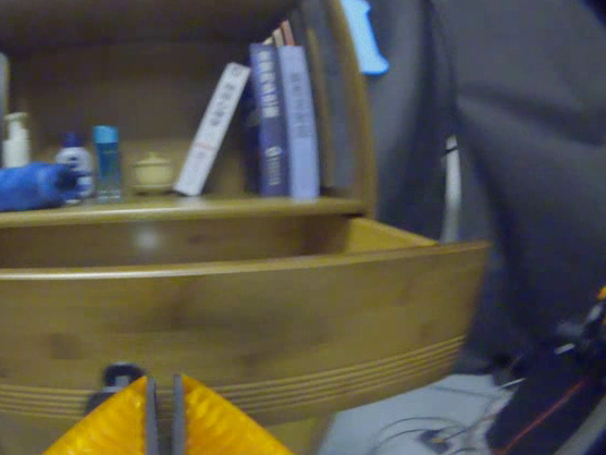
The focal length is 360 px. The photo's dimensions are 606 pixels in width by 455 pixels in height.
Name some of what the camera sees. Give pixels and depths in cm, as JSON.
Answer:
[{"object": "blue towel", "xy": [7, 187], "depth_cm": 29.6}, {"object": "countertop", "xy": [208, 210], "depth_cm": 35.7}, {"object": "drawer", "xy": [153, 327], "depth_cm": 15.7}]

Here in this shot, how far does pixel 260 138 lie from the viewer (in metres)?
0.511

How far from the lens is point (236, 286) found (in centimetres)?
17.1

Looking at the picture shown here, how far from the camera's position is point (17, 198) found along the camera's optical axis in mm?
306

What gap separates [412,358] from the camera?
0.763ft

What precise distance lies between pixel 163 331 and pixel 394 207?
89.9 centimetres

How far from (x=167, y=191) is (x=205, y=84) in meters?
0.289

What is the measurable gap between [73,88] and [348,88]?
0.525 m

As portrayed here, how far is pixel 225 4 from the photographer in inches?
19.19

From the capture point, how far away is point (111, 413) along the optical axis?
9.1 centimetres

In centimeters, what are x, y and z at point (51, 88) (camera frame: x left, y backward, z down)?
(45.9, -52.4, -33.3)

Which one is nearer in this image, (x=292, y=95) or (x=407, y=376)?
(x=407, y=376)

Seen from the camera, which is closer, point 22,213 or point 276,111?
point 22,213

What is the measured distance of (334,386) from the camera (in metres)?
0.207

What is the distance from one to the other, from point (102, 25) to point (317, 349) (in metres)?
0.661

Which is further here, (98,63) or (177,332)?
(98,63)

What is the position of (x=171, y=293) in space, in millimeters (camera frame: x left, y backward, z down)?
(61, -158, 36)

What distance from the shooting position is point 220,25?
573 millimetres
